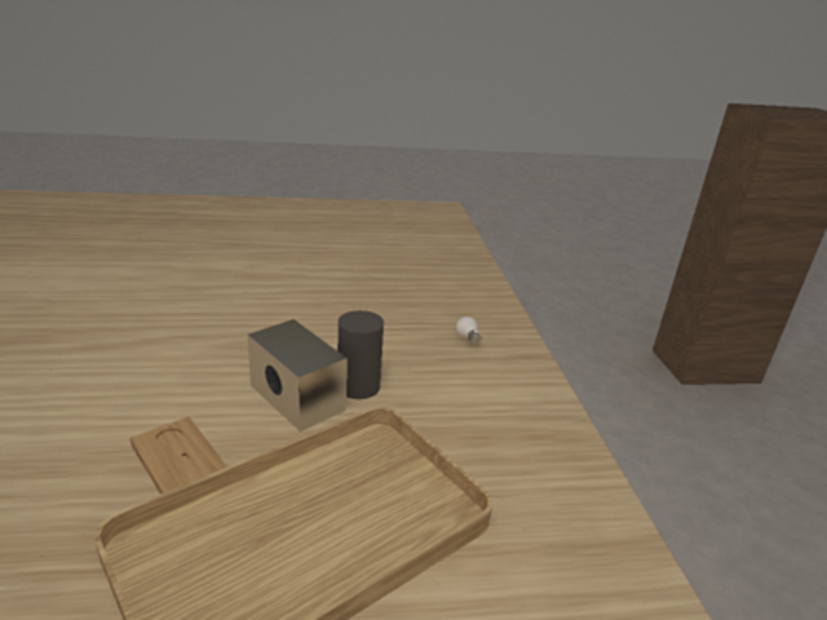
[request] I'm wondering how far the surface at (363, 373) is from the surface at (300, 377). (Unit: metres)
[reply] 0.09
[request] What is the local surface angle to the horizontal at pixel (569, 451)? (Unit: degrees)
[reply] 0
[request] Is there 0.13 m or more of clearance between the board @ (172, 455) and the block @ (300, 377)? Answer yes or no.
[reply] no
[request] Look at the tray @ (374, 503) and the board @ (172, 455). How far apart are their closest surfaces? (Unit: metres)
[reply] 0.01
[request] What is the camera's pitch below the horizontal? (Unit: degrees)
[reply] 28
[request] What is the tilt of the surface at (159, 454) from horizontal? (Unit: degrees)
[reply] 0
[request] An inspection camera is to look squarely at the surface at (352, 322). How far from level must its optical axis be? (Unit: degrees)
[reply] 90
